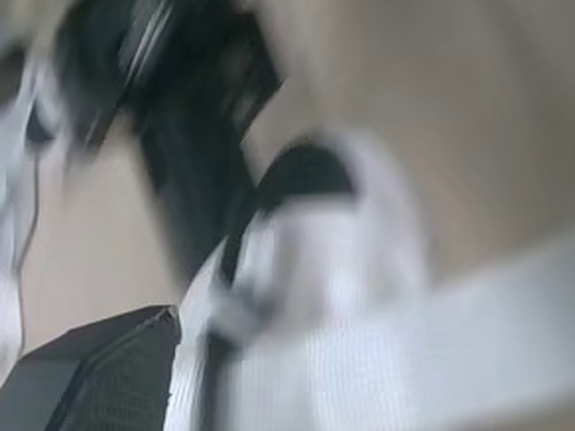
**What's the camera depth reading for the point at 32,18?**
8.3 inches

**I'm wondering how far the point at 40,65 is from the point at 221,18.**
2.0 inches

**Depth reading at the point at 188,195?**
8.5 inches

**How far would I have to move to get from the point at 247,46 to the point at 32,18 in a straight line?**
2.3 inches

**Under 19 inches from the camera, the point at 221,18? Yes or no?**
Yes

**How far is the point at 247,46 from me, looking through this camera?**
9.2 inches

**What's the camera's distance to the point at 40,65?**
8.7 inches

